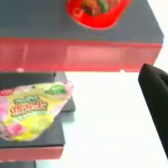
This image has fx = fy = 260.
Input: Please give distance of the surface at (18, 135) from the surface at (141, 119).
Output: 1.04 metres
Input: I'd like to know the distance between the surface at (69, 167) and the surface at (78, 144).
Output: 0.12 metres
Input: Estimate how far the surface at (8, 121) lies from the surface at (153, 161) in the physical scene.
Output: 1.07 metres
